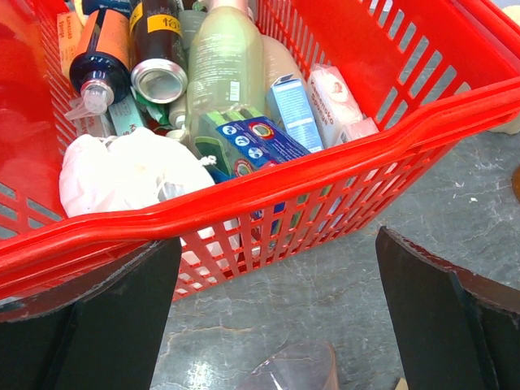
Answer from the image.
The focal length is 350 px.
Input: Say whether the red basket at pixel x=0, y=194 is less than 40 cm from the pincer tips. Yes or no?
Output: Yes.
